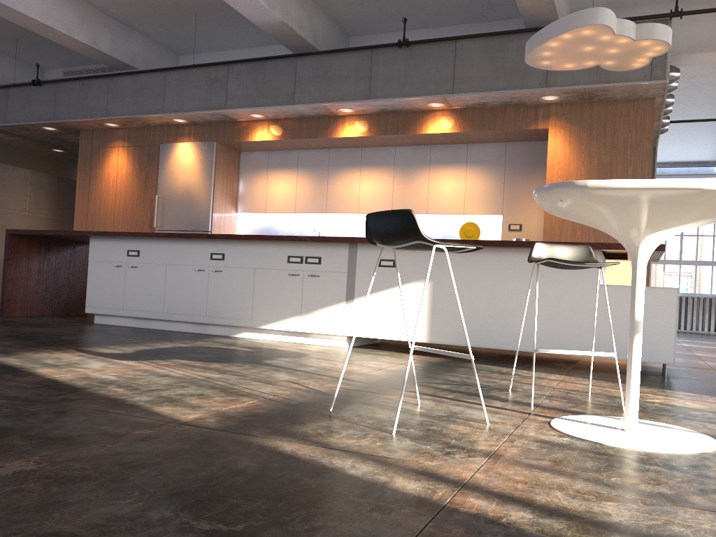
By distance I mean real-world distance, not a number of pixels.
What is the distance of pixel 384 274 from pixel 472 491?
3737 mm

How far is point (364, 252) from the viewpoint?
537 cm

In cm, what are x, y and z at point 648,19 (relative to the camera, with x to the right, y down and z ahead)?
(260, -258, 610)

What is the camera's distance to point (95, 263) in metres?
6.50

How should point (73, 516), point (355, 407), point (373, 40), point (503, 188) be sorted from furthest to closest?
point (373, 40), point (503, 188), point (355, 407), point (73, 516)

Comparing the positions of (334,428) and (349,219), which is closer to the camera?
(334,428)

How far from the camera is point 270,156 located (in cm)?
886

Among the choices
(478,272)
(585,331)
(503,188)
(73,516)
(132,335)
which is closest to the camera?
(73,516)

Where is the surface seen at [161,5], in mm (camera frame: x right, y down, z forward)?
(-2835, -3502, 7854)

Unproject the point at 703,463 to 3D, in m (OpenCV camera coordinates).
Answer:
(1.05, 0.60, 2.05)

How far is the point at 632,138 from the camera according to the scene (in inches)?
258

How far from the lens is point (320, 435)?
7.02 ft

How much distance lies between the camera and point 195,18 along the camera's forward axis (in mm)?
8173

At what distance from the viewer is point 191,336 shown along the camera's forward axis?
5.65 meters

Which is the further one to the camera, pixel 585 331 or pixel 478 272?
pixel 478 272

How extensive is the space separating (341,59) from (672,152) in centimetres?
936

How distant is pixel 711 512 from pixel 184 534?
1266 millimetres

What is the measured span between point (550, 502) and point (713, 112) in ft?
36.9

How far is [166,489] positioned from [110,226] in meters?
8.59

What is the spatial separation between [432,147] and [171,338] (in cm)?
420

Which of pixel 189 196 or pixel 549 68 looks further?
pixel 189 196

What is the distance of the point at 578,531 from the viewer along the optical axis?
1375mm

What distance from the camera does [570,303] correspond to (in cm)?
472
